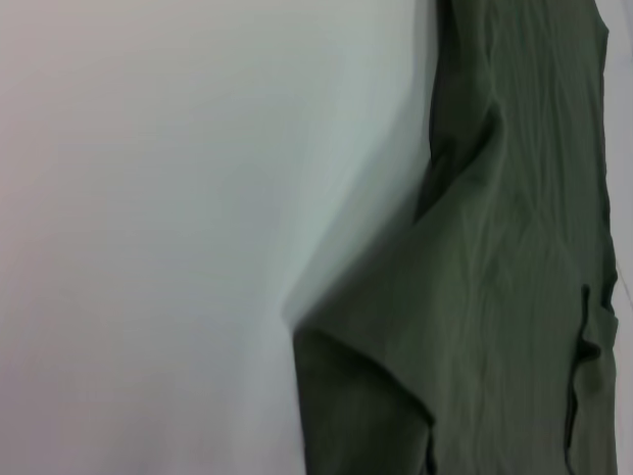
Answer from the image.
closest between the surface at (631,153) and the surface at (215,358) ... surface at (215,358)
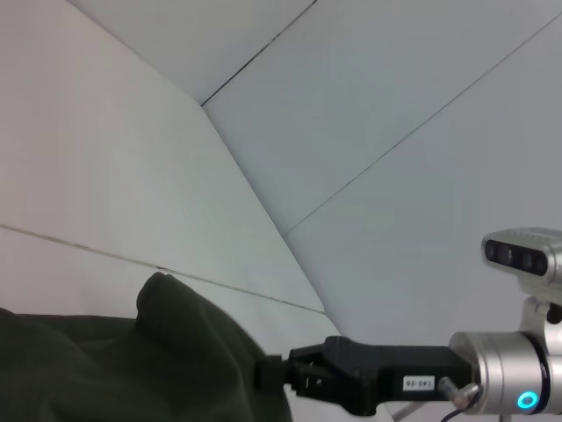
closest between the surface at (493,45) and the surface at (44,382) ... surface at (44,382)
